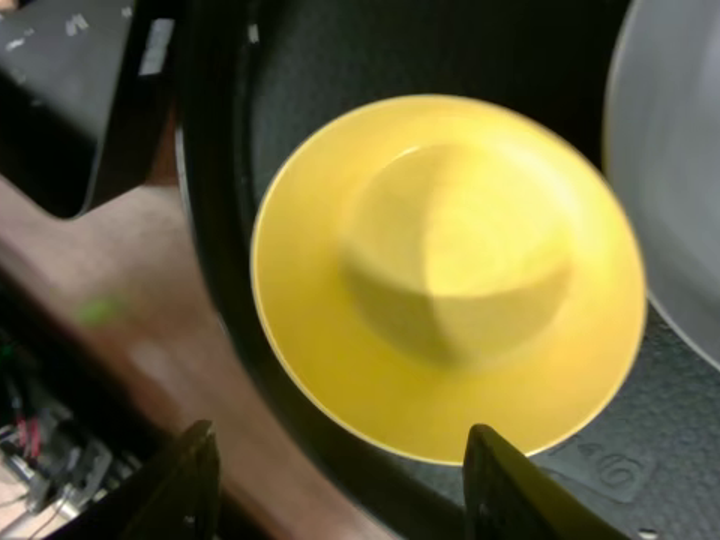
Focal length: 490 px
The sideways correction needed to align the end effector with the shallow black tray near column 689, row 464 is 13.1 centimetres to the right.
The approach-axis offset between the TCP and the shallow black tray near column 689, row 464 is 6.1 centimetres.
